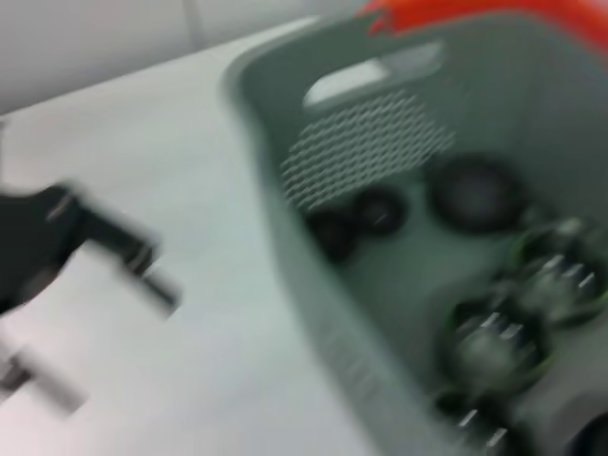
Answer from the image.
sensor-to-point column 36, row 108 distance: 0.609 m
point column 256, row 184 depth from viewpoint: 0.529 m
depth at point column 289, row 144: 0.417 m
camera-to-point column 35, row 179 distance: 0.547 m
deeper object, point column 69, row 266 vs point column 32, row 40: Point column 32, row 40
